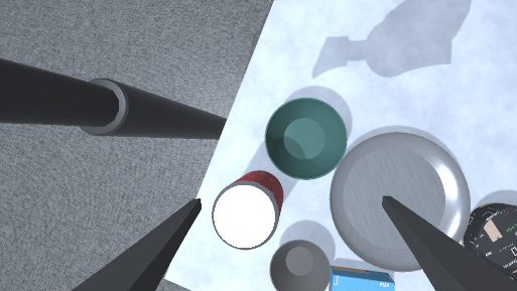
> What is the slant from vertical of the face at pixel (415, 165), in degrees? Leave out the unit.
90
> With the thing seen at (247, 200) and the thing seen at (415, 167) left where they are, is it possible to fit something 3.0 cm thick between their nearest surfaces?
yes
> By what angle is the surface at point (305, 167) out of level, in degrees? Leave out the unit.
62
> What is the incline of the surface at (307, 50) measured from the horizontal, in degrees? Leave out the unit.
0
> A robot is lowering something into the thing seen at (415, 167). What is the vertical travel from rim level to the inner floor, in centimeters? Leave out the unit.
1.8
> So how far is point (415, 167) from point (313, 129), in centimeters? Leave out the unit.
15.8
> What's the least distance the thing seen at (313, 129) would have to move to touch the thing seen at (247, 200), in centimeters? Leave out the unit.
1.7
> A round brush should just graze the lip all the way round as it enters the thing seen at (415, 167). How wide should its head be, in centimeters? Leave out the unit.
18.9
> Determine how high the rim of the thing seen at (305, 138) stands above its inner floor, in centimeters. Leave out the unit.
4.6
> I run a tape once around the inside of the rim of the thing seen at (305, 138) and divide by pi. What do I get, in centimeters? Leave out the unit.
10.5
